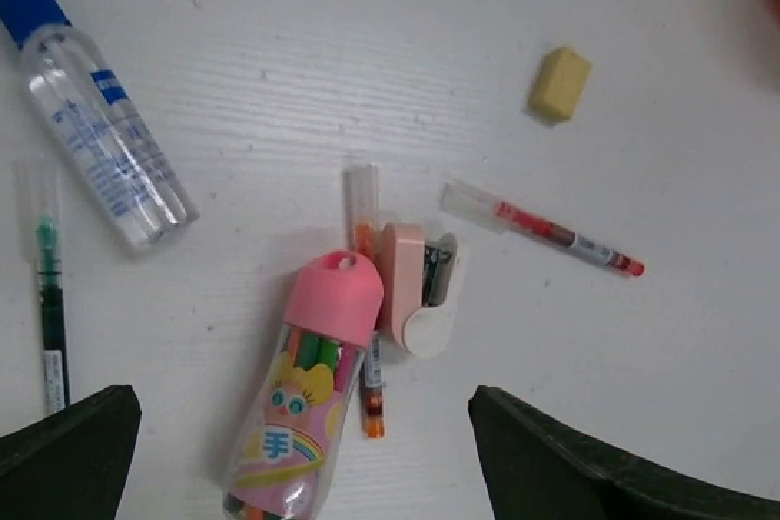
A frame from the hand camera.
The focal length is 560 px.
I need the bottle at [79, 98] at the beige eraser at [556, 92]. Do I move it left or right in the picture? Answer: right
Which direction, right or left, would a robot push the beige eraser at [556, 92] to get it to the green pen at [37, 176]? Answer: left
in the photo, does the beige eraser at [556, 92] have to go down or up to get to the green pen at [37, 176]? Answer: down
Does the beige eraser at [556, 92] measure under 0.5 inches across? Write 1 for yes and 0 for no. Answer: 0
